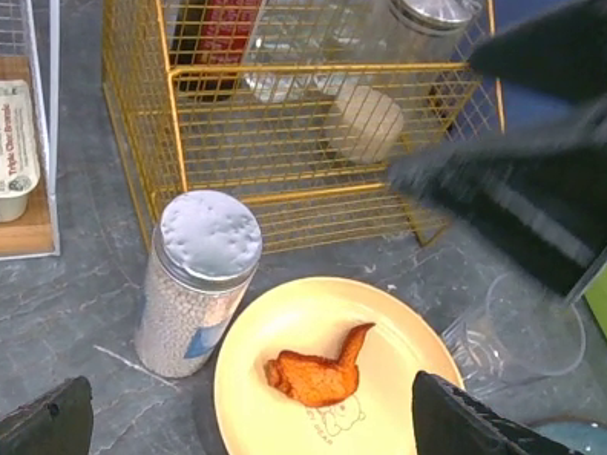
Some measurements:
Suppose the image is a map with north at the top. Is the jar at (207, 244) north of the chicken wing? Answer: yes
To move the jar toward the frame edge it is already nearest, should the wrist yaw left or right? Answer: right
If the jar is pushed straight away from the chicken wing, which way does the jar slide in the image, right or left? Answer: left
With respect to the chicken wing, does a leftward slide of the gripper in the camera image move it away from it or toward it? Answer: away from it
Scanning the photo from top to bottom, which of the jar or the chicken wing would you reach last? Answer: the chicken wing
